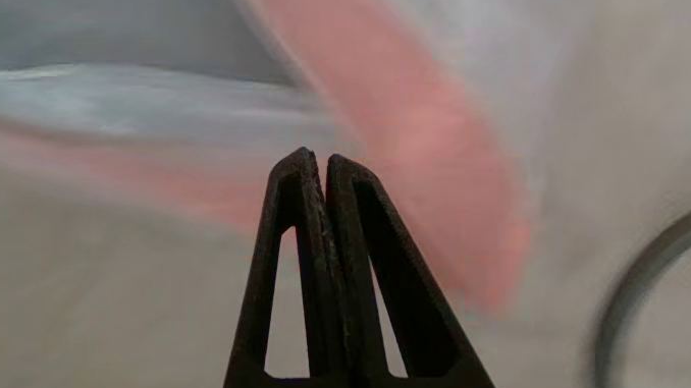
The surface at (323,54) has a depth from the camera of 43.1 cm.
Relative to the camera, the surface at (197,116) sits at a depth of 44.1 cm.
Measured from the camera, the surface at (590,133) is 44.1 cm away.
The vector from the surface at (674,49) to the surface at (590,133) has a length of 7.0 cm.
